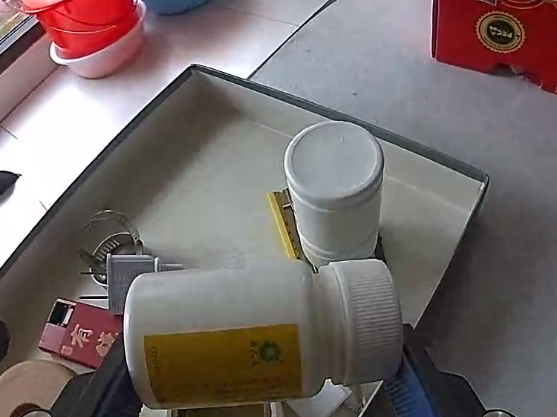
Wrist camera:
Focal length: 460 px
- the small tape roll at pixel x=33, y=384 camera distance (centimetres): 20.8
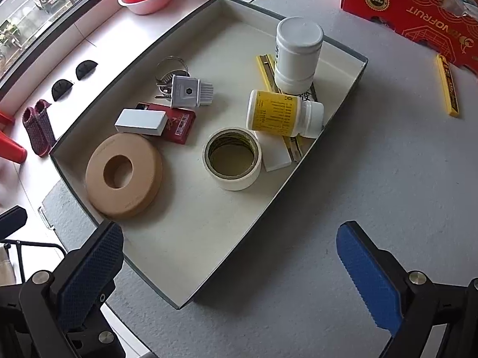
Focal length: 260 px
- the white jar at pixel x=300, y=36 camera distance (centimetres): 18.5
